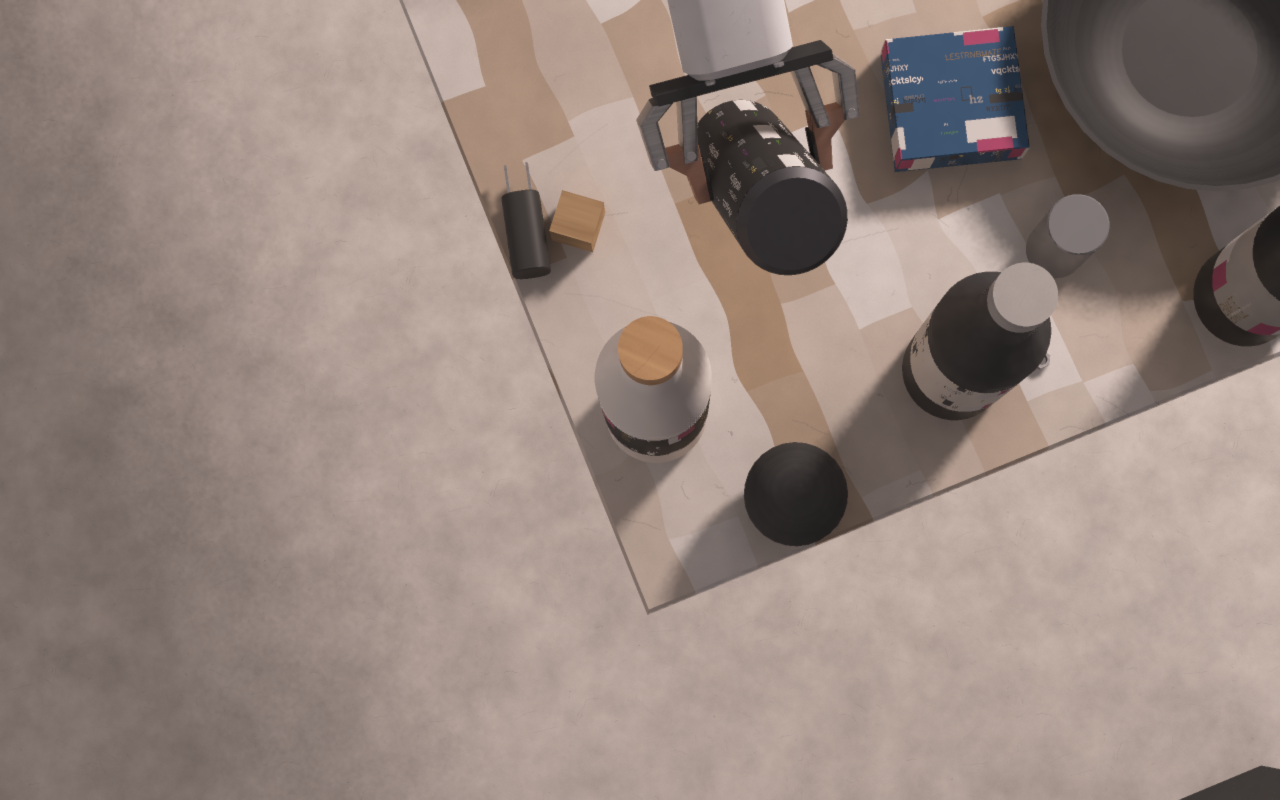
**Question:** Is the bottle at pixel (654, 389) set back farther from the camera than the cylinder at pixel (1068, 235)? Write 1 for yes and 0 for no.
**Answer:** 0

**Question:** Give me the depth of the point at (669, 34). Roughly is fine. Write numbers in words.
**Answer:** One thousand one hundred twenty-seven millimetres

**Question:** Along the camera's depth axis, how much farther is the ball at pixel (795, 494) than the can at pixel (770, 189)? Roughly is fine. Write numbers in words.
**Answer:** One hundred sixty-seven millimetres

